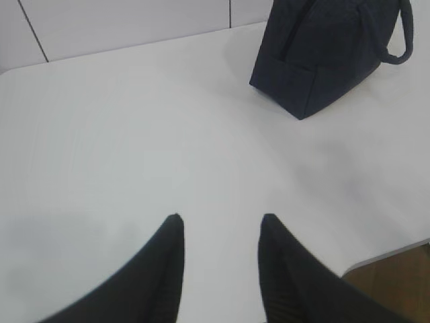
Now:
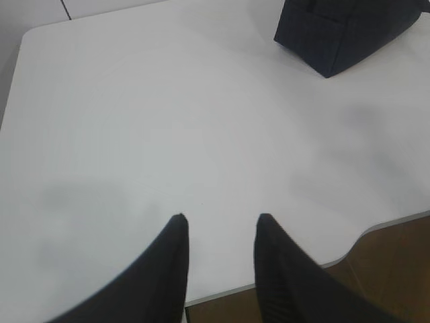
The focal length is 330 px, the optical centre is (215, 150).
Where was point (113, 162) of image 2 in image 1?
[93, 208]
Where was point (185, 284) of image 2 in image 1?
on the gripper
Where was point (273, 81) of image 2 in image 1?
[250, 122]
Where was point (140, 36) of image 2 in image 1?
[118, 79]
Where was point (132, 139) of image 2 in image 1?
[111, 183]
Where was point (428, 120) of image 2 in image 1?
[395, 159]
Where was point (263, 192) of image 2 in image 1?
[246, 235]
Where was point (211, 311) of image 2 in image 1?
out of view
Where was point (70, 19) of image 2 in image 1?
[47, 61]
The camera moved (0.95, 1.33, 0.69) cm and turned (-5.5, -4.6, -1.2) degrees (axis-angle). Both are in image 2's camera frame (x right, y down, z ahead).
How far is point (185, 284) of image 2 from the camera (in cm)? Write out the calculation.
In image 1: it moves with the camera, so can't triangulate
Depth by eye ≈ 11.0 cm
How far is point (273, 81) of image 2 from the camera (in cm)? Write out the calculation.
In image 1: (250, 122)
Lens distortion: small
With the camera's turn undone = (250, 122) rotated by (5.5, 4.6, 1.2) degrees = (279, 90)
Parallax in y = 90 - 81 = 9 px, too small to triangulate
Depth by eye ≈ 47.1 cm
